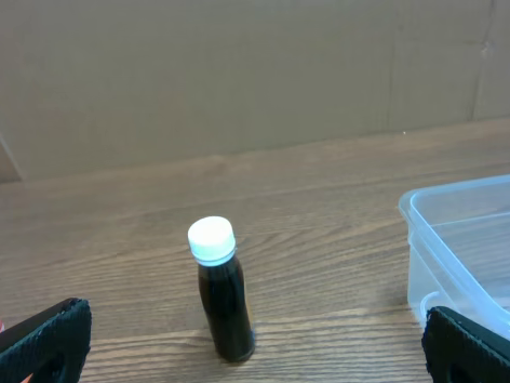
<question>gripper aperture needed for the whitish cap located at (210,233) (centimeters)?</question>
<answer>Roughly 2.9cm.</answer>
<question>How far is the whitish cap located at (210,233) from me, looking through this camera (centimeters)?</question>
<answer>Roughly 23.1cm.</answer>
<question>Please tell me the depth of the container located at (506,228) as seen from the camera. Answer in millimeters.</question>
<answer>Roughly 286mm.</answer>
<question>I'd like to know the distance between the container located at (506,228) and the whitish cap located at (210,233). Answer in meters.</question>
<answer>Roughly 0.242m.</answer>
